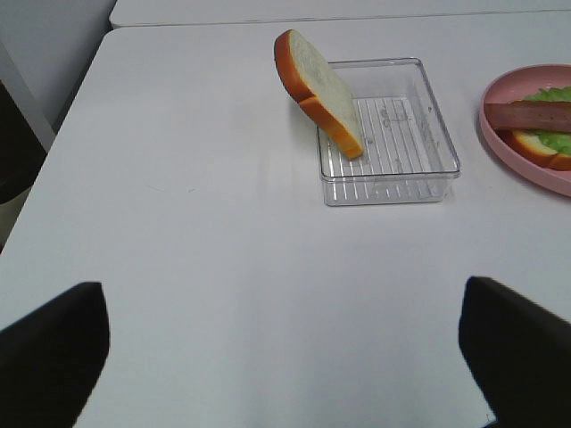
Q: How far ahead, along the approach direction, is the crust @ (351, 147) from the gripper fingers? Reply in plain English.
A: Looks like 36.1 centimeters.
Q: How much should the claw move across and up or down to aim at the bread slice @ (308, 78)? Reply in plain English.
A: Go 2.9 centimeters to the right and 2.6 centimeters up.
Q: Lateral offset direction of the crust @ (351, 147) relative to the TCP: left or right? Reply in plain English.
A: Confirmed: right.
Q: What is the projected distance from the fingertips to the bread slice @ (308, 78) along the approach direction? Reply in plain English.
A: Around 34.5 centimeters to go.
